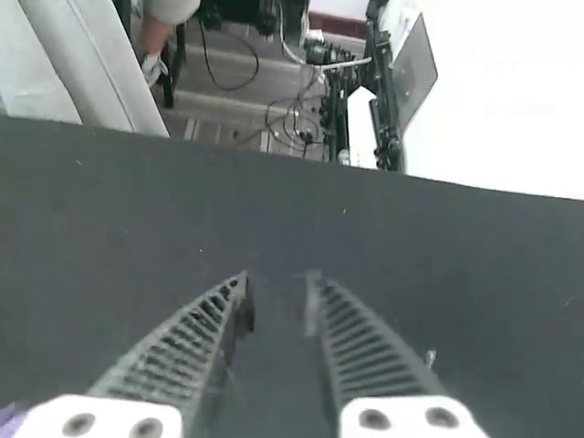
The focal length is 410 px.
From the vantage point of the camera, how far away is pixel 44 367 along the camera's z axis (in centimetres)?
27.1

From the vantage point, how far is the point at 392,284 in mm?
334

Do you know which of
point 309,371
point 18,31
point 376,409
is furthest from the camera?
point 18,31

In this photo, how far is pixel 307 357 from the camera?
299 mm

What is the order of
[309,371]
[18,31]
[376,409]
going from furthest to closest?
[18,31] → [309,371] → [376,409]

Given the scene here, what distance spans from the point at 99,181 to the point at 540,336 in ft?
1.239

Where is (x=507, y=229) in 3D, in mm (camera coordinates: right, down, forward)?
(202, 12, 377)

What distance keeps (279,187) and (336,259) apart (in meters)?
0.079

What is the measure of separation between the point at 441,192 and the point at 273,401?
9.29 inches

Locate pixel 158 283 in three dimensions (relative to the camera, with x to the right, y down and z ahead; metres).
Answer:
(-0.094, 0.049, 0.303)

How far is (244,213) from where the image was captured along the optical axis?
340mm

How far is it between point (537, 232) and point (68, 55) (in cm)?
51.3

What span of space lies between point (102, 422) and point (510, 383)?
1.071ft

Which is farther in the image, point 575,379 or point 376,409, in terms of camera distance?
point 575,379

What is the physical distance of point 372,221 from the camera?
357mm

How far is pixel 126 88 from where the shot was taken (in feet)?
1.685

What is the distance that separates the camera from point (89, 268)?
301 mm

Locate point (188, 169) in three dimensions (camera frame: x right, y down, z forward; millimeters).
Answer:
(-83, -40, 350)

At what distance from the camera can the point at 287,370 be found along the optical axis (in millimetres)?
292

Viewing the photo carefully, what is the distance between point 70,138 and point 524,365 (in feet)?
1.347

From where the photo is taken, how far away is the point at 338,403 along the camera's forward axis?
8.1cm

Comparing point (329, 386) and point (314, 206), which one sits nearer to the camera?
point (329, 386)

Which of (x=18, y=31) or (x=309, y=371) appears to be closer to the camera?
(x=309, y=371)
